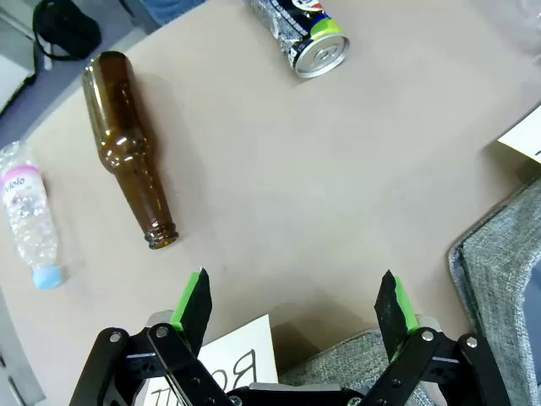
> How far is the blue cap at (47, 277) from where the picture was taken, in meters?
Approx. 0.251 meters.
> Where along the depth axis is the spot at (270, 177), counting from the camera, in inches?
Approx. 9.9 inches.
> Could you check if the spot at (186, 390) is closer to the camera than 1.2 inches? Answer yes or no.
No.
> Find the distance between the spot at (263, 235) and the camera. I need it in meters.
Approx. 0.247 meters.
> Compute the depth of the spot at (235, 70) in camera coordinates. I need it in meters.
Approx. 0.265 meters.
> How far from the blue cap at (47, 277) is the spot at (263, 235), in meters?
Approx. 0.228 meters.
